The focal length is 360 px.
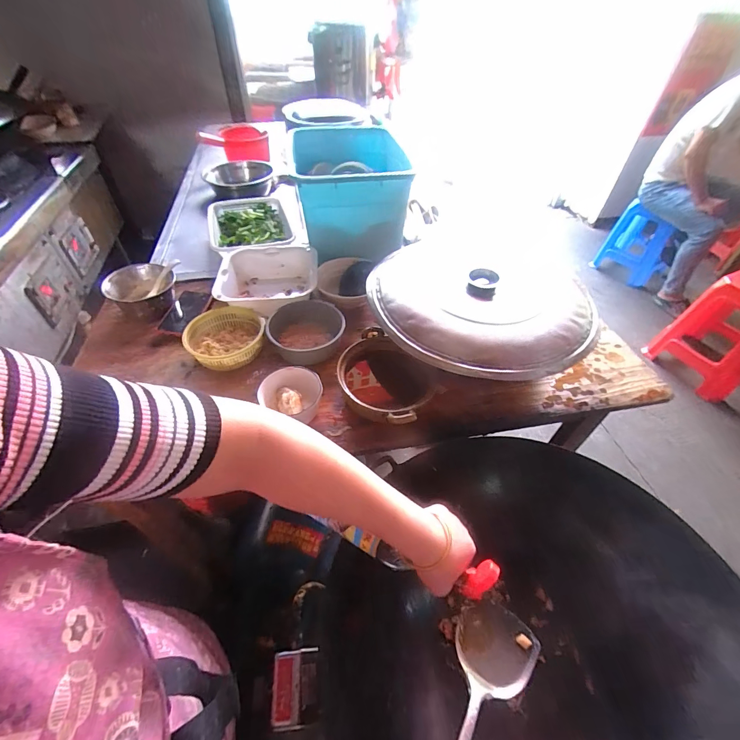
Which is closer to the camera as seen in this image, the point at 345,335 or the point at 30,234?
the point at 345,335

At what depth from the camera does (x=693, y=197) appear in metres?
2.039

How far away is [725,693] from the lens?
404 millimetres

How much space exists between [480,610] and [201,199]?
1470 millimetres

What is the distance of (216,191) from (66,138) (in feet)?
3.944

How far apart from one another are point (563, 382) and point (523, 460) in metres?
0.199

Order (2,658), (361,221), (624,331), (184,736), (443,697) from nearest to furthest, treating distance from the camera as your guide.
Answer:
(2,658)
(184,736)
(443,697)
(361,221)
(624,331)

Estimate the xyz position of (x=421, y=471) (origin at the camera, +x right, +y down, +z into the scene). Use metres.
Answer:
(0.092, 0.181, 0.637)

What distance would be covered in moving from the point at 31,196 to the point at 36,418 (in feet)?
6.044

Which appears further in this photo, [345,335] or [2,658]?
[345,335]

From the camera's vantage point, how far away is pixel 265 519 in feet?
3.415

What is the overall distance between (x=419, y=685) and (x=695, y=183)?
270.7 centimetres

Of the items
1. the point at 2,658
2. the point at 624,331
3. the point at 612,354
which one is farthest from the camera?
the point at 624,331

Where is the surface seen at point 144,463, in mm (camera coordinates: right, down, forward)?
(-148, 61, 234)

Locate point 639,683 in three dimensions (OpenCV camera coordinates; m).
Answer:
(0.405, 0.471, 0.538)

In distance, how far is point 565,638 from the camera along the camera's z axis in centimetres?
60.0

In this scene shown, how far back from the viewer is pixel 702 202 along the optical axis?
6.657 feet

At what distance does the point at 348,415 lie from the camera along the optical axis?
654 millimetres

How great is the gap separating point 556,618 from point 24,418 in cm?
78.0

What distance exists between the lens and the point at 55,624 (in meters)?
0.188

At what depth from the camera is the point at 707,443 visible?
5.348ft

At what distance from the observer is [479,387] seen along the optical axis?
0.711m
